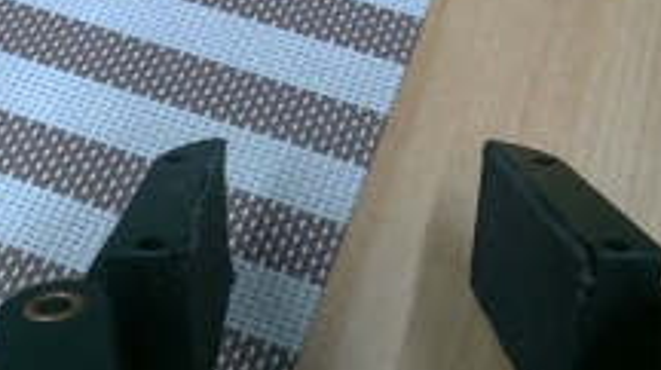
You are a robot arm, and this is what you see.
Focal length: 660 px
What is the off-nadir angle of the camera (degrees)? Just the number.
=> 26
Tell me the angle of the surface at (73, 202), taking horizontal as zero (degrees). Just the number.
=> 1
